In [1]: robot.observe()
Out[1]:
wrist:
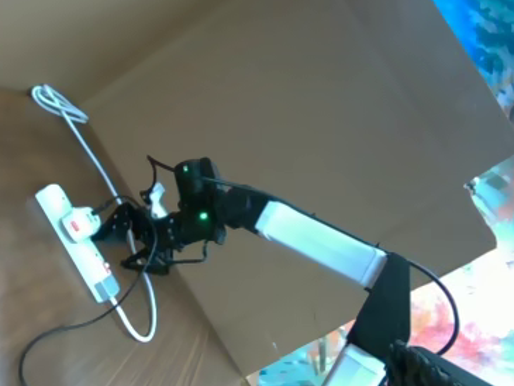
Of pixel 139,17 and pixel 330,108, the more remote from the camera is pixel 330,108.
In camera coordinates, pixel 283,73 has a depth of 40.9 inches.
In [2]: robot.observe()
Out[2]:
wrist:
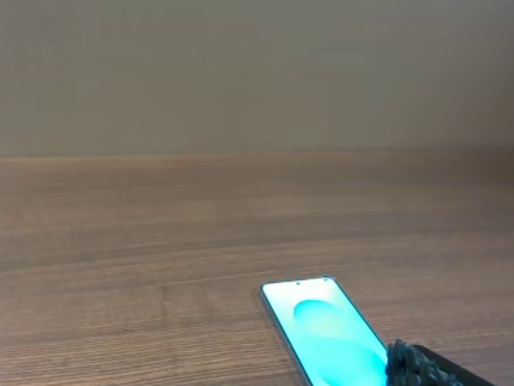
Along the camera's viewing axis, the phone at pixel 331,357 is 13.0 inches out.
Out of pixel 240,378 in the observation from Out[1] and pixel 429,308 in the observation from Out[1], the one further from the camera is pixel 429,308 in the observation from Out[1].
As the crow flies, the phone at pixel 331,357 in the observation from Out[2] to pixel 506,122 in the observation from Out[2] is 24.9 inches.
